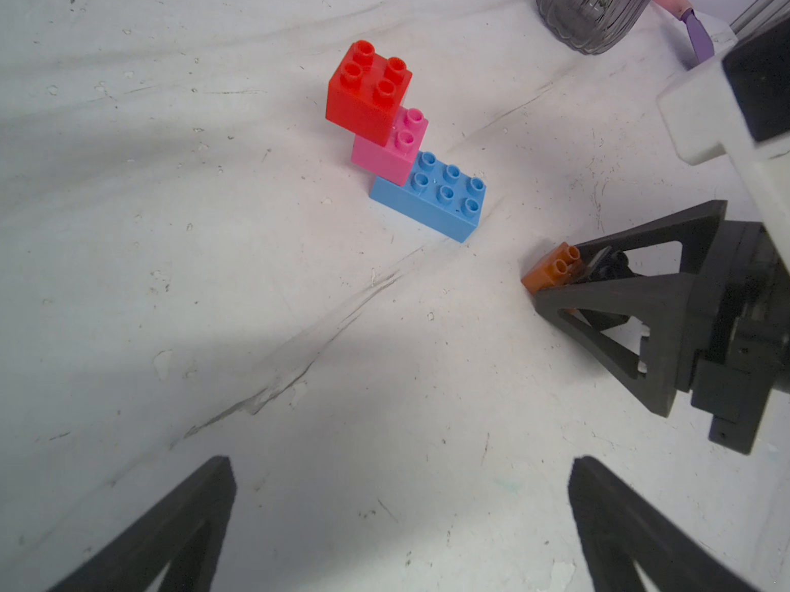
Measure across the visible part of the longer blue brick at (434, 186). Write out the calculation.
Real span ≈ 3.5 cm
Edge pixels: (417, 221), (445, 165)
Apparent span = √((445 − 417)² + (221 − 165)²) = 63 px
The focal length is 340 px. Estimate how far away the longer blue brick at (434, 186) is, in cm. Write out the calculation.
Depth = focal length × real span / apparent span = 340 × 3.5 / 63 = 18.9 cm
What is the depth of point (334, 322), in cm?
17.0
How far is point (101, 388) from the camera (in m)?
0.132
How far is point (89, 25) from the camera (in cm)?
18.6
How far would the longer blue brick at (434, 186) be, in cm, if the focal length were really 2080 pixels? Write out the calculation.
Depth = focal length × real span / apparent span = 2080 × 3.5 / 63 = 115.6 cm
